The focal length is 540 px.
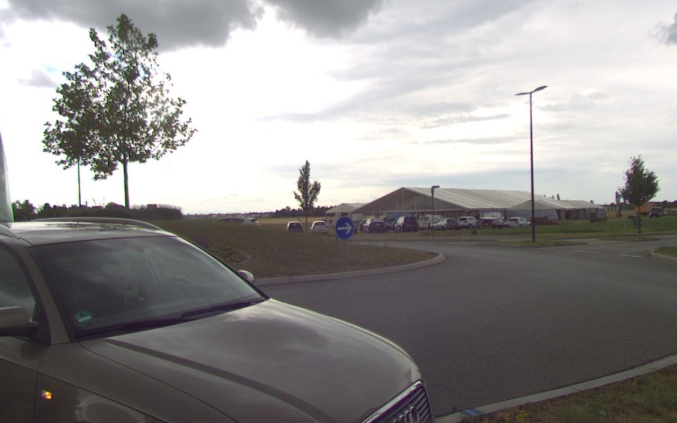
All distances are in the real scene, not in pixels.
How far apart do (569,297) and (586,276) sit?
392 cm

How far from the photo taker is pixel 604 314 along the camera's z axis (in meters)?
7.86

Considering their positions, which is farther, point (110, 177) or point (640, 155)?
point (640, 155)

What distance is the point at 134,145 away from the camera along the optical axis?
19.6 metres

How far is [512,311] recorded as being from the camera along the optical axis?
7.95 meters

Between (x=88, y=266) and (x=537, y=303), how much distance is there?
717 cm

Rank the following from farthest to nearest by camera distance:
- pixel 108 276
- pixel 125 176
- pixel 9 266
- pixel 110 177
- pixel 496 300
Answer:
1. pixel 125 176
2. pixel 110 177
3. pixel 496 300
4. pixel 108 276
5. pixel 9 266

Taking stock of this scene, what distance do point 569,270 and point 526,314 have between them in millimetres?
7101

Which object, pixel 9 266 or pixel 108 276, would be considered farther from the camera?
pixel 108 276

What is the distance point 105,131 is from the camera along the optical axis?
18.3 m

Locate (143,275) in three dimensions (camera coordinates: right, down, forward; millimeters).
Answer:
(-1503, 480, 4036)

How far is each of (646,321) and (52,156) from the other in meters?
19.6

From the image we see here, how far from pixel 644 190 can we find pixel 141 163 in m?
37.8

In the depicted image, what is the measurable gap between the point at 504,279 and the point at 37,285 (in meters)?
10.1

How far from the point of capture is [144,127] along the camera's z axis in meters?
18.0

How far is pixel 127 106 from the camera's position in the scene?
63.0 feet

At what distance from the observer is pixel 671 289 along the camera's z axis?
10.4 metres

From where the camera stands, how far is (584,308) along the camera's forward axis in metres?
8.35

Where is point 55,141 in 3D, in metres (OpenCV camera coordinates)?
(-10.34, -2.47, 18.97)

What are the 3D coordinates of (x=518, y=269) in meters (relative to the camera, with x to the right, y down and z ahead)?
(4.79, 1.51, 14.70)

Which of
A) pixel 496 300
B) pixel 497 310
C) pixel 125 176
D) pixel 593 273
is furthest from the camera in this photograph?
pixel 125 176

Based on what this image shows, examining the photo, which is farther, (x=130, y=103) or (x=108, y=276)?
(x=130, y=103)

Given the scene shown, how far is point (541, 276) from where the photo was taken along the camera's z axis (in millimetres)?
12867
